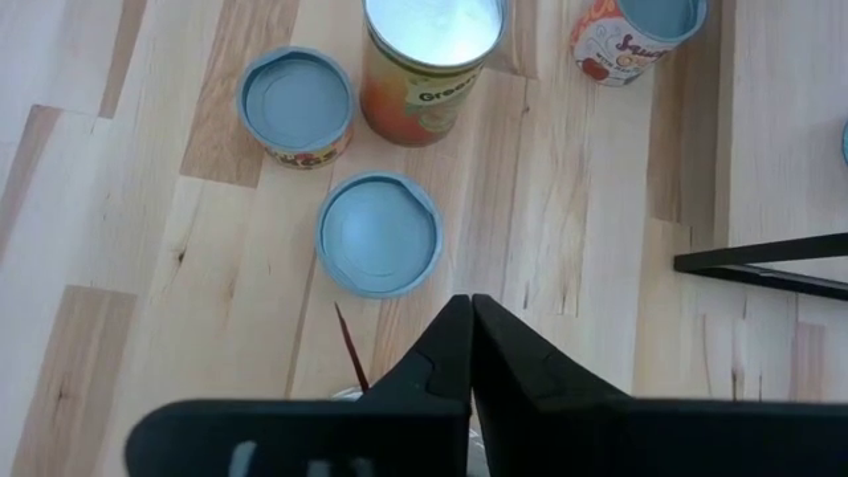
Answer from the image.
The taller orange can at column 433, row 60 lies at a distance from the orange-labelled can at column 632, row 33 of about 15.3 cm.
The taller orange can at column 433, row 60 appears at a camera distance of 19.3 cm.
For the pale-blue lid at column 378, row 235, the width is 6.4 cm.
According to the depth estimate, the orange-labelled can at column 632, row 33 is 26.8 cm from the camera.
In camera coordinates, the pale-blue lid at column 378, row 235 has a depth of 22.7 cm.
